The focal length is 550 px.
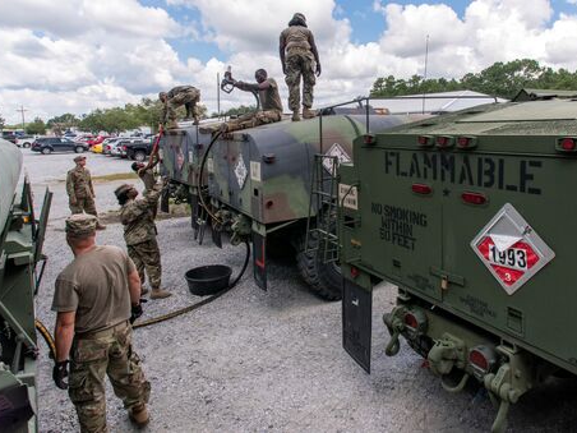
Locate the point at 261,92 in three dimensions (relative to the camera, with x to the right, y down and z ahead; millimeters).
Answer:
(-392, -1780, 7941)

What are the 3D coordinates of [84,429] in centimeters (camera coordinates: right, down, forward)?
(-135, 142, 371)

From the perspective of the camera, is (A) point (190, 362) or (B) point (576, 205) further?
(A) point (190, 362)

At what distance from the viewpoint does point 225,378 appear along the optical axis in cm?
482

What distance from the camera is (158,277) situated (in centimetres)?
711

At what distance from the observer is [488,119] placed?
3660 millimetres

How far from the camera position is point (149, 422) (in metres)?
4.20

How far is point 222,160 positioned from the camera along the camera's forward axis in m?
7.54

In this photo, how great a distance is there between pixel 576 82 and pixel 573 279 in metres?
36.1

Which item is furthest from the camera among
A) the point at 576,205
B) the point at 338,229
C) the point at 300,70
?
the point at 300,70

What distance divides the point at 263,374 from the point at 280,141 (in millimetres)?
2623

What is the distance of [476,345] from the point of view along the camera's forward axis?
3367 mm

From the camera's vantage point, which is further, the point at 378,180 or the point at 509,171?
the point at 378,180

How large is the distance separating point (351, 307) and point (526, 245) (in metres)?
2.05

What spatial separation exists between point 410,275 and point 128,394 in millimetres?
2183

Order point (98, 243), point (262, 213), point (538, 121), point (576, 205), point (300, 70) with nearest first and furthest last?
point (576, 205)
point (538, 121)
point (262, 213)
point (300, 70)
point (98, 243)

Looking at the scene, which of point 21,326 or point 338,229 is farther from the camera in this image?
point 338,229

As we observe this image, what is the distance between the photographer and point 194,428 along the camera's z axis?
410 centimetres

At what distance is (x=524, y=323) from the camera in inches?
113

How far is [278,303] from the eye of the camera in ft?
21.9

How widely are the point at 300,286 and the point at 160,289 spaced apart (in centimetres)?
183

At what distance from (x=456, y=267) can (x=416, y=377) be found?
5.47ft

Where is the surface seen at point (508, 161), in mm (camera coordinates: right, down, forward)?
(1154, -288, 2855)
